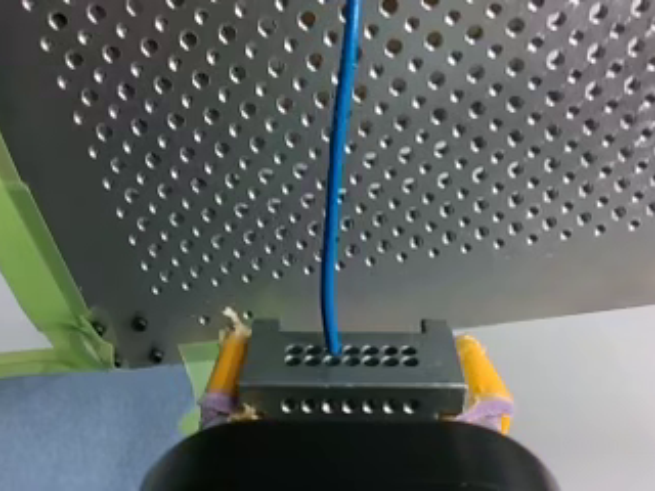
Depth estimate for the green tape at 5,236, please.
38.3cm

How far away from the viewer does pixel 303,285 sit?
40.0cm

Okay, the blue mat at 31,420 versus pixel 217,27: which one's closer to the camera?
Pixel 217,27

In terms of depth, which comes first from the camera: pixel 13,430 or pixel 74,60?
Pixel 74,60

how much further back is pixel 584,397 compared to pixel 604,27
15.2cm

